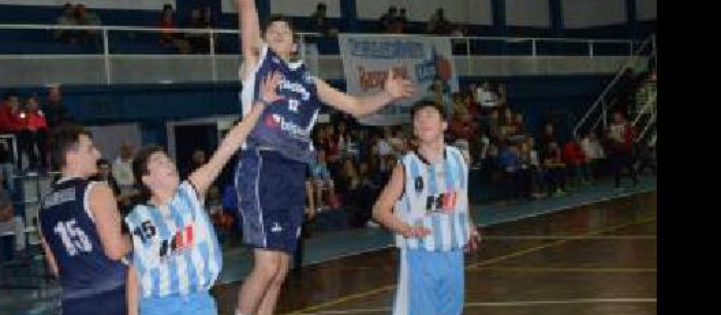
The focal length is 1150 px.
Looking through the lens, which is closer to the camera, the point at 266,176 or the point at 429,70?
the point at 266,176

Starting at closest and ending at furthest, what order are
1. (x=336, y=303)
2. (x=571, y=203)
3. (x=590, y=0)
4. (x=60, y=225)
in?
1. (x=60, y=225)
2. (x=336, y=303)
3. (x=571, y=203)
4. (x=590, y=0)

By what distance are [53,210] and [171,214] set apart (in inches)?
27.4

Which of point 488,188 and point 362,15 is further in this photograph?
point 362,15

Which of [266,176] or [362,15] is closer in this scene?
[266,176]

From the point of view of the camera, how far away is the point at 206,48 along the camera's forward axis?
2037cm

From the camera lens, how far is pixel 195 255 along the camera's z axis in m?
5.02

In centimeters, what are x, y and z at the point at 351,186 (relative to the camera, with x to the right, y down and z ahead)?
(-14, 46, 1853)

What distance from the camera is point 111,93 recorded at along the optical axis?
16257mm

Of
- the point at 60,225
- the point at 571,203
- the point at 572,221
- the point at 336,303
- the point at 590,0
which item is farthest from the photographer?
the point at 590,0

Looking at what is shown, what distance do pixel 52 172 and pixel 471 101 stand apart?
34.6ft

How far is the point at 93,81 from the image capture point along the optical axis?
53.8 ft

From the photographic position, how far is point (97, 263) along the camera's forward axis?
17.6 feet

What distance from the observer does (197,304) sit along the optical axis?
5.07 meters

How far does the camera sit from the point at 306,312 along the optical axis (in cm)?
1085

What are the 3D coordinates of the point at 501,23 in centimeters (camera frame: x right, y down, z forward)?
(347, -332, 2944)

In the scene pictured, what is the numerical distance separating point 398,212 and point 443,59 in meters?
16.3

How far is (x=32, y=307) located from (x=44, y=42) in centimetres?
811

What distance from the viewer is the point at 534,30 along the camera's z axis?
34820 mm

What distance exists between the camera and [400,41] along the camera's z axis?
2121 cm

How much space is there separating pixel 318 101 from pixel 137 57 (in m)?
10.8

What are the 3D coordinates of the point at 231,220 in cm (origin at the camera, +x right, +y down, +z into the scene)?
(-183, 90, 1637)

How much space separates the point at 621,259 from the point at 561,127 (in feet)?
47.3
